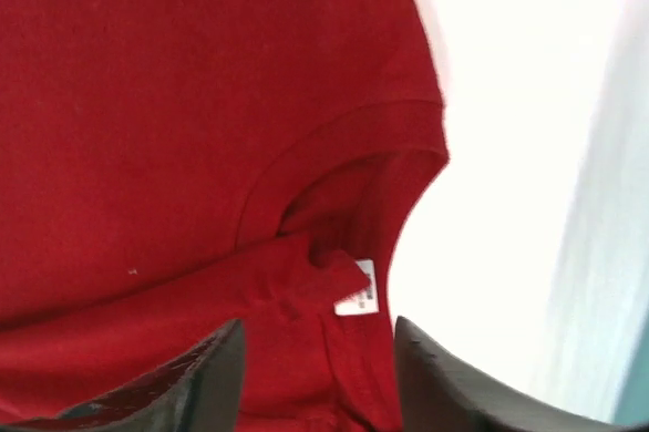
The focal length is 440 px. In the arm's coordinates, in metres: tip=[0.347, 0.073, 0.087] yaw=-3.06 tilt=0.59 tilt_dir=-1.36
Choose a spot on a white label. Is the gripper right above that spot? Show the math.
White label: pixel (361, 304)
Going straight down, the gripper lands at: (332, 275)
Gap right in the image: about 0.014 m
Gap up in the image: about -0.015 m
Image right, in the arm's axes = (cos(yaw), sin(yaw)) = (cos(-3.06), sin(-3.06)) = (-0.997, -0.082)
Image up, in the arm's axes = (-sin(yaw), cos(yaw)) = (0.082, -0.997)
Move = gap right * image right + gap up * image up = 0.014 * (-0.997, -0.082) + (-0.015) * (0.082, -0.997) = (-0.015, 0.014) m
New position = tip + move = (0.347, 0.073) + (-0.015, 0.014) = (0.332, 0.087) m
Length of the move = sqrt((-0.015)^2 + 0.014^2) = 0.021 m
Lined up (within 0.02 m)? 0.021 >= 0.02, so no
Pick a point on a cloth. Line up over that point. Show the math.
Cloth: pixel (194, 165)
Going straight down, the gripper lands at: (332, 275)
Gap right in the image: about -0.065 m
Gap up in the image: about 0.049 m
Image right, in the arm's axes = (cos(yaw), sin(yaw)) = (cos(-3.06), sin(-3.06)) = (-0.997, -0.082)
Image up, in the arm's axes = (-sin(yaw), cos(yaw)) = (0.082, -0.997)
Move = gap right * image right + gap up * image up = -0.065 * (-0.997, -0.082) + 0.049 * (0.082, -0.997) = (0.069, -0.044) m
New position = tip + move = (0.347, 0.073) + (0.069, -0.044) = (0.416, 0.029) m
Length of the move = sqrt(0.069^2 + (-0.044)^2) = 0.082 m
Already lined up (within 0.02 m)? 0.082 >= 0.02, so no
